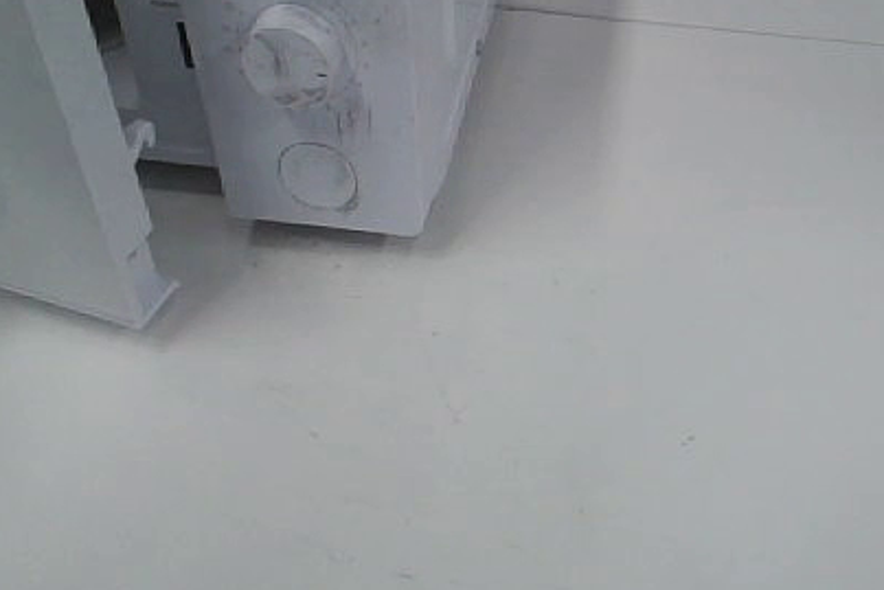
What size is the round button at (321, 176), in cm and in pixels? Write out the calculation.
Physical size: about 3.4 cm
Endpoints: (281, 176), (356, 176)
Size in pixels = 356 - 281 = 75 px
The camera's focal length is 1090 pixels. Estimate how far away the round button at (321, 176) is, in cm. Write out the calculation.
Depth = focal length * physical size / size in pixels = 1090 * 3.4 / 75 = 49.4 cm
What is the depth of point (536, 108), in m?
0.617
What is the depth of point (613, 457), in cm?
45.8
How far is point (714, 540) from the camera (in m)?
0.433
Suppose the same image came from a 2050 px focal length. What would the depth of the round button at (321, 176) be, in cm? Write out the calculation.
Depth = focal length * physical size / size in pixels = 2050 * 3.4 / 75 = 92.9 cm
